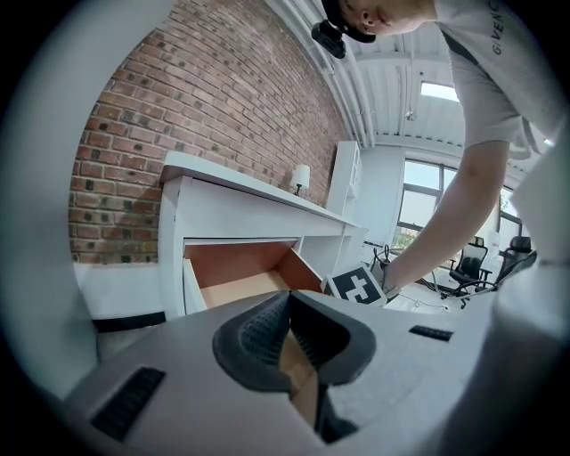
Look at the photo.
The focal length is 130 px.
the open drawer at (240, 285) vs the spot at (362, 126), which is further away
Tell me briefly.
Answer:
The spot at (362, 126), I'd say.
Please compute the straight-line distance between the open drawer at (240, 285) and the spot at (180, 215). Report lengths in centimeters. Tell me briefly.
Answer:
About 22.6 centimeters apart.
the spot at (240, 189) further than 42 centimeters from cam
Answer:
No.
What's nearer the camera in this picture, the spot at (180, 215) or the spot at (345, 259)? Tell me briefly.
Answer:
the spot at (180, 215)
